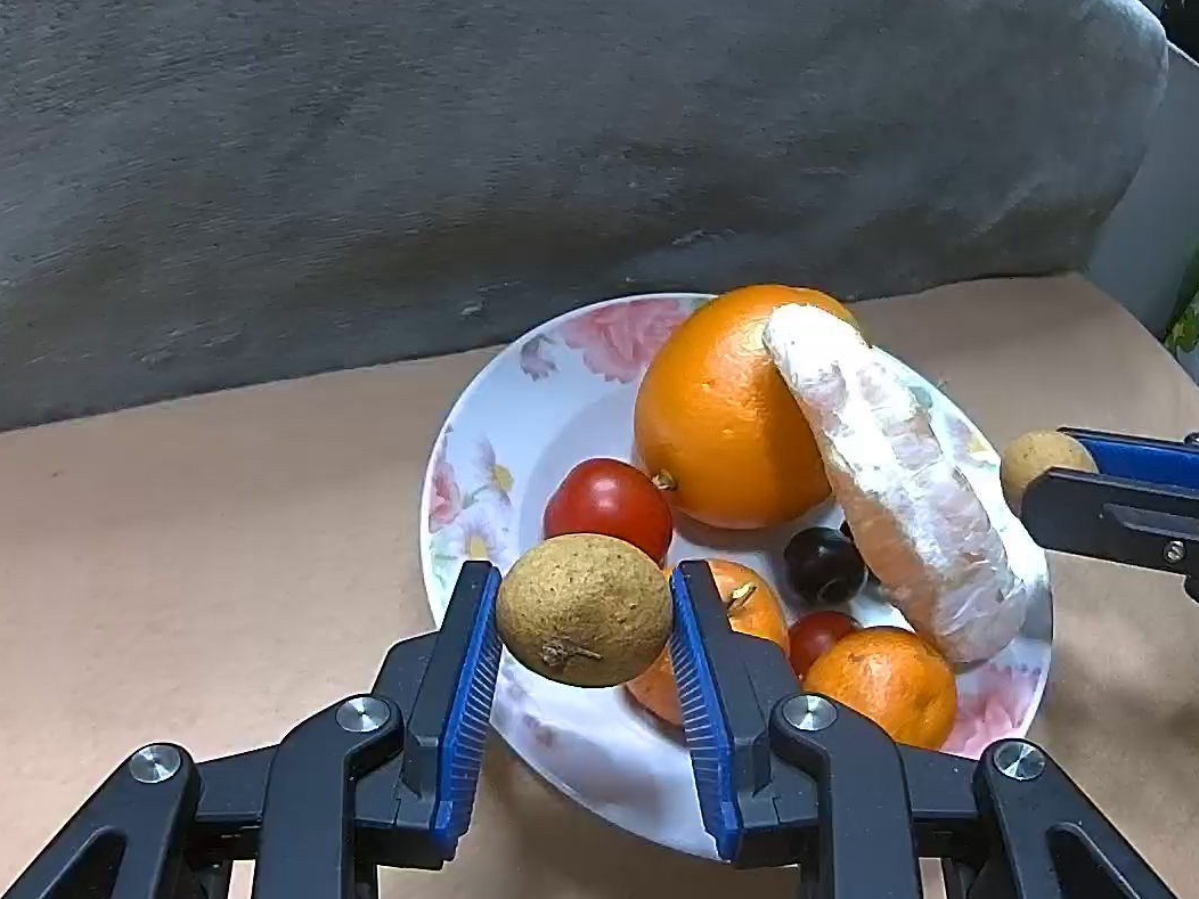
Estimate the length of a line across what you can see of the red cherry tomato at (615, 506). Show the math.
Physical size ≈ 3.1 cm
Edges: (554, 491), (673, 522)
Apparent size = sqrt((673 - 554)^2 + (522 - 491)^2) = 123 px
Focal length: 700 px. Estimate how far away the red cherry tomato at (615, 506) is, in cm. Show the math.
Distance from the camera = focal length * physical size / apparent size = 700 * 3.1 / 123 = 17.6 cm
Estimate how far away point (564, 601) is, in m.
0.105
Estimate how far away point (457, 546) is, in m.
0.161
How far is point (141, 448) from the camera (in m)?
0.191
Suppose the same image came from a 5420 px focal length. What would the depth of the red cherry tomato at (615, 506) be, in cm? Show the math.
Distance from the camera = focal length * physical size / apparent size = 5420 * 3.1 / 123 = 136.6 cm
